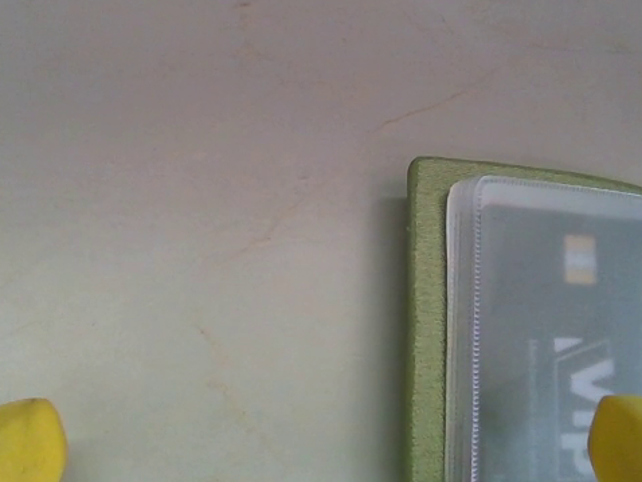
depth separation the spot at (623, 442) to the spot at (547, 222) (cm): 3.9
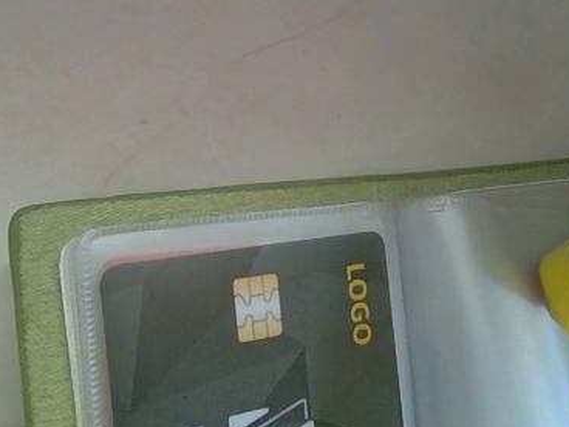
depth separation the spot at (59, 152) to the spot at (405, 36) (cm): 2.0
